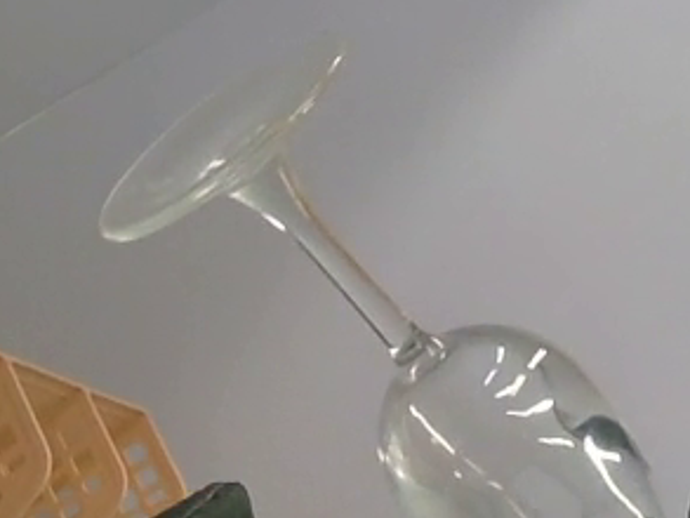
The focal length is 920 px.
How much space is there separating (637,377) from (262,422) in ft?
1.049

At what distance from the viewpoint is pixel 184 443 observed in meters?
0.802

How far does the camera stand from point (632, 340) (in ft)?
2.459

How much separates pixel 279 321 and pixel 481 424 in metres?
0.571

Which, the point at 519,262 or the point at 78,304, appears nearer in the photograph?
the point at 519,262

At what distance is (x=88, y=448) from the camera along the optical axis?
2.058ft

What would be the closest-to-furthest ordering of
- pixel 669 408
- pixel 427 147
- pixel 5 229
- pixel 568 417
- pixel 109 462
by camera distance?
pixel 568 417 < pixel 109 462 < pixel 669 408 < pixel 427 147 < pixel 5 229

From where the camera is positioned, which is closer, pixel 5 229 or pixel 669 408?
pixel 669 408

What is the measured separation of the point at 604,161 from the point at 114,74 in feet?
1.456

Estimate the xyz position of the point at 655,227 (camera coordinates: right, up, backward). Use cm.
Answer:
(26.7, 2.9, -76.5)

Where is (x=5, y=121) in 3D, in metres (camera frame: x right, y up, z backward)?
(-0.288, 0.117, -0.874)

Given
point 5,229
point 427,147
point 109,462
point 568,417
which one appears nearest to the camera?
point 568,417

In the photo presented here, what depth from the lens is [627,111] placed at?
2.589 feet

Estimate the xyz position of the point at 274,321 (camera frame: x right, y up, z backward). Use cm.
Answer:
(-5.8, -5.5, -81.0)

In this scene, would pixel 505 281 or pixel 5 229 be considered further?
pixel 5 229

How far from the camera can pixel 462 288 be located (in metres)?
0.786

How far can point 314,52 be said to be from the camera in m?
0.843

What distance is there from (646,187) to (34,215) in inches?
21.18

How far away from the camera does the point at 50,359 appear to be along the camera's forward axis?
84.1 centimetres

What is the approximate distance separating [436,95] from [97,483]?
1.412ft

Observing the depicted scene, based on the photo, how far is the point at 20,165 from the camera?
88.6cm

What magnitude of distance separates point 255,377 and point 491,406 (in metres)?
0.571

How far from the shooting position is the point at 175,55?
0.879m
